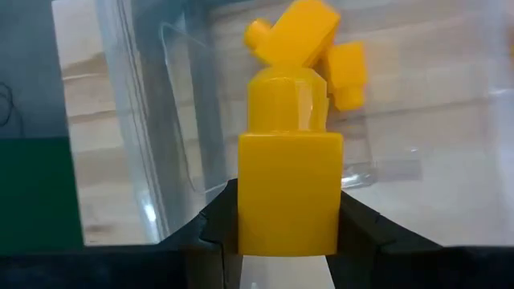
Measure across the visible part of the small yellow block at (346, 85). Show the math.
Real span ≈ 5.9 cm
Edges: (342, 44), (349, 109)
Span in the image = √((349 - 342)² + (109 - 44)²) = 65 px
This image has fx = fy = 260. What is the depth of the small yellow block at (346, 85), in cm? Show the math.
Distance from the camera = focal length × real span / span in the image = 260 × 5.9 / 65 = 23.6 cm
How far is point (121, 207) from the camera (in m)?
0.31
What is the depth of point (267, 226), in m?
0.08
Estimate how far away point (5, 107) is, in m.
1.30
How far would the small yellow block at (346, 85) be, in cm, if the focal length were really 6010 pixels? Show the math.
Distance from the camera = focal length × real span / span in the image = 6010 × 5.9 / 65 = 545.5 cm
